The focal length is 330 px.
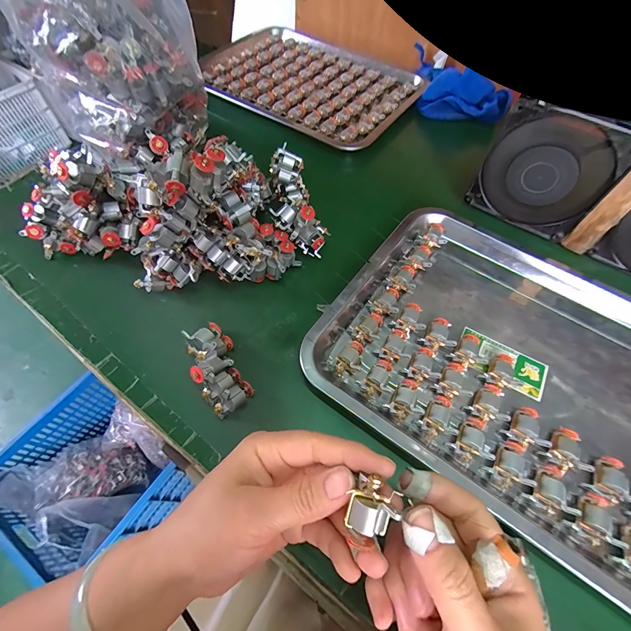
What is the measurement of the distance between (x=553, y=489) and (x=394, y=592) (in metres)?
0.153

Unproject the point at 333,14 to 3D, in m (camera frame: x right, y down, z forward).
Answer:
(0.033, -0.548, 0.596)

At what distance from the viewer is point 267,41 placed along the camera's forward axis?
0.596 metres

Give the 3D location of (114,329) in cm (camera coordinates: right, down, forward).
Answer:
(-18.9, 1.3, 30.9)

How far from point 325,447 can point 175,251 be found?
22.9cm

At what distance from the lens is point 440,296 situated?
1.118 feet

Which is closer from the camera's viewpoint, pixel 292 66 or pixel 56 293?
pixel 56 293

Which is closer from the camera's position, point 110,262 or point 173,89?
point 173,89

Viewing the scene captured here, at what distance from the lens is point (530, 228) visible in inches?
15.36

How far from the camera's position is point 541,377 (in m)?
0.297

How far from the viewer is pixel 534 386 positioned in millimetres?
292

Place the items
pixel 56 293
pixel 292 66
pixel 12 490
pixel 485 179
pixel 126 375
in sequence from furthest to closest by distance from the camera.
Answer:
pixel 12 490 > pixel 292 66 > pixel 485 179 > pixel 56 293 > pixel 126 375

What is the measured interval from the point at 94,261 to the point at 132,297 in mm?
81

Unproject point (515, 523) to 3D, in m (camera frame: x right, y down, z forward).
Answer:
(0.133, 0.139, 0.219)

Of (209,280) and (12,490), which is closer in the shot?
(209,280)

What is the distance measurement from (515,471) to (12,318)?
150.9 centimetres

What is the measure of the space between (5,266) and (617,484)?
584 millimetres

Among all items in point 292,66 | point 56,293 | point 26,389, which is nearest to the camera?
point 56,293

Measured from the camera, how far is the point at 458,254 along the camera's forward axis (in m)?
0.375

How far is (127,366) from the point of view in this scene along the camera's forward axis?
0.292m

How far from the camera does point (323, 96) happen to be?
514mm

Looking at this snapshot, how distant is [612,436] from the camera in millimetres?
270

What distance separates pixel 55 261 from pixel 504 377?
0.464m
